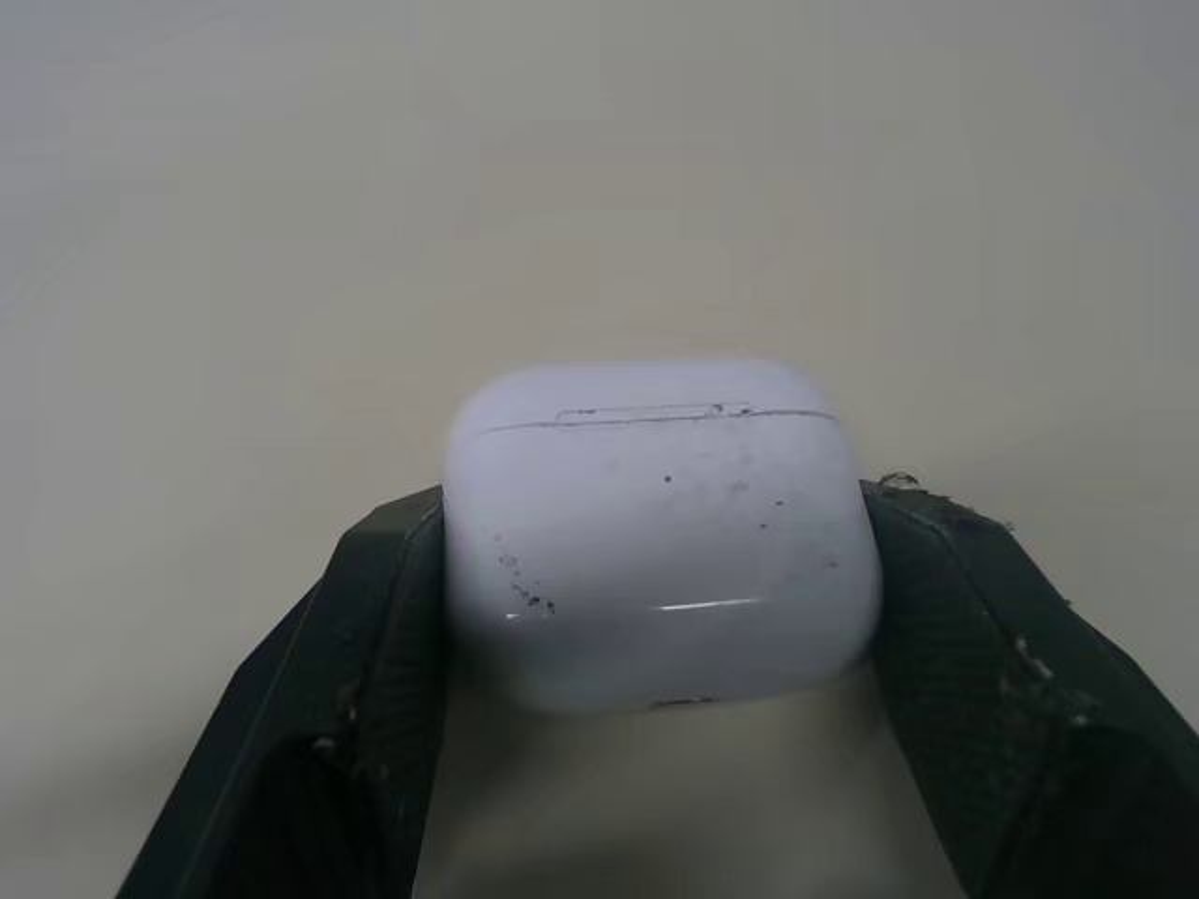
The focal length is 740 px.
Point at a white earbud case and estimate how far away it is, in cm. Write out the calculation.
Position in the image: (660, 534)
Opposite edges: (446, 545), (869, 527)
Apparent size = √((869 − 446)² + (545 − 527)²) = 423 px
Real size ≈ 4.7 cm
Depth = focal length × real size / apparent size = 740 × 4.7 / 423 = 8.2 cm
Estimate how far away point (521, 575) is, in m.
0.077
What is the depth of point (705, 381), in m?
0.090
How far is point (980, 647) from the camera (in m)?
0.066
